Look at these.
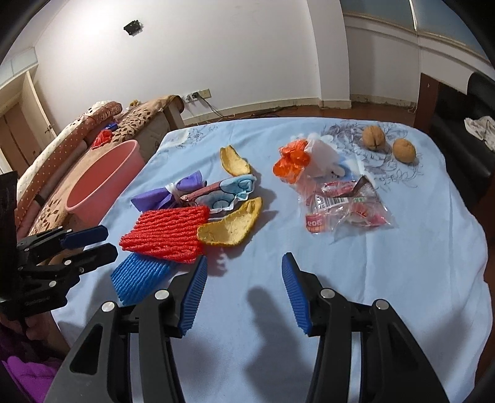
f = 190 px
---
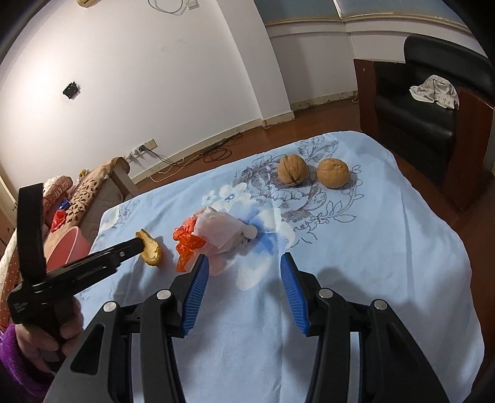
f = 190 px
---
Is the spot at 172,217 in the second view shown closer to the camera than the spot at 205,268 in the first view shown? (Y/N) N
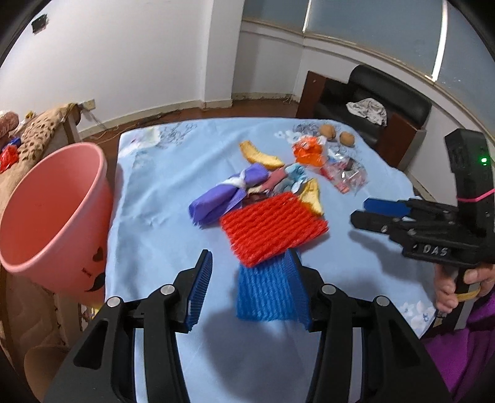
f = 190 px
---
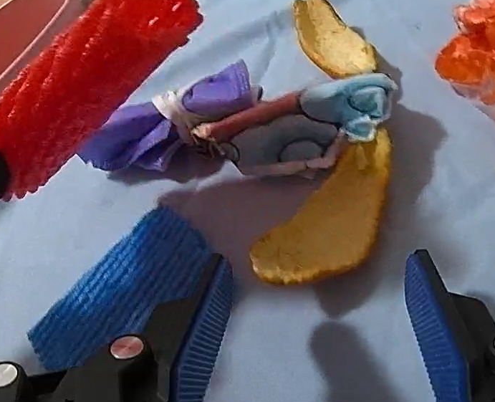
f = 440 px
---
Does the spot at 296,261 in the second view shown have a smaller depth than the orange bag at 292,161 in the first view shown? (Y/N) Y
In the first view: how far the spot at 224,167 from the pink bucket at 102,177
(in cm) 39.1 cm
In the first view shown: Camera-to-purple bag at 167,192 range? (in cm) 21.1 cm
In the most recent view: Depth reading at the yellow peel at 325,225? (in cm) 15.3 cm
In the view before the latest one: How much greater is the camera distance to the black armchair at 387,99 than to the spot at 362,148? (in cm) 66.3 cm
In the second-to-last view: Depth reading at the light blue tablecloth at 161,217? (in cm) 18.4 cm
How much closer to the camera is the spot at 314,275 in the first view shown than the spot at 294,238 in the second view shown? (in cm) 7.9 cm
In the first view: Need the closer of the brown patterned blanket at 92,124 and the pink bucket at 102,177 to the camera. The pink bucket
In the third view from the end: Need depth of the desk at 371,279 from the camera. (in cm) 11.8 cm
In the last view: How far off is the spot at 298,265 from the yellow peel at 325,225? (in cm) 1.8 cm
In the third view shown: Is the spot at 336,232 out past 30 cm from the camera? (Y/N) N
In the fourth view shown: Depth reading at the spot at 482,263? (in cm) 13.4 cm
